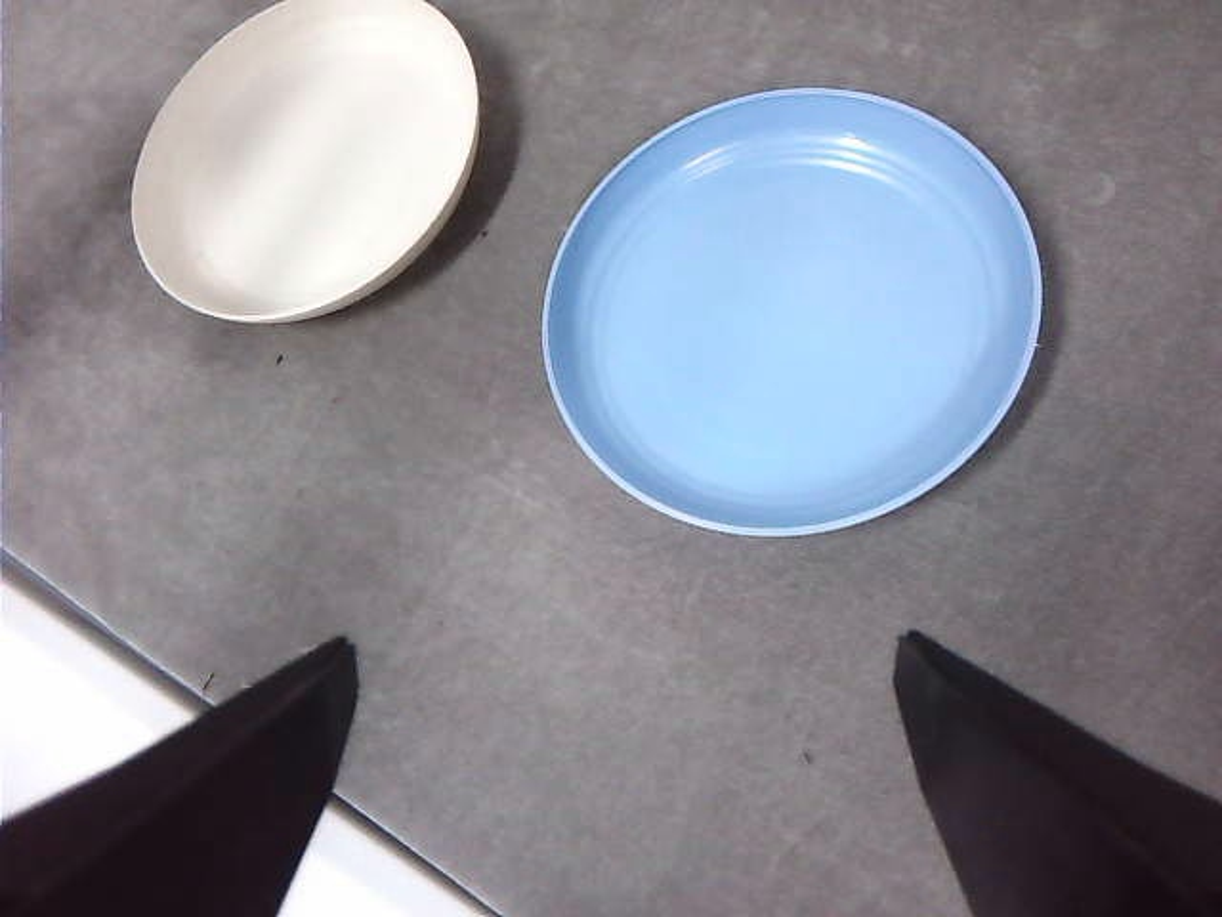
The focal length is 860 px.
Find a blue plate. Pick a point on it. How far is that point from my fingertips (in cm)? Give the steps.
Where the fingertips would meet: pixel (633, 662), depth ≈ 12.3 cm
Blue plate: pixel (797, 308), depth ≈ 37.0 cm
Ahead = object depth - fingertip depth = 37.0 - 12.3 = 24.7 cm
Right of the fingertips ≈ 7.2 cm
Down from the fingertips ≈ -9.3 cm
Total distance = √(ahead² + right² + down²) = √(24.7² + 7.2² + (-9.3)²) = 27.4 cm
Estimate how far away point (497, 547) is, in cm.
37.6
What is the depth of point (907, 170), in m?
0.37
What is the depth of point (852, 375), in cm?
35.5
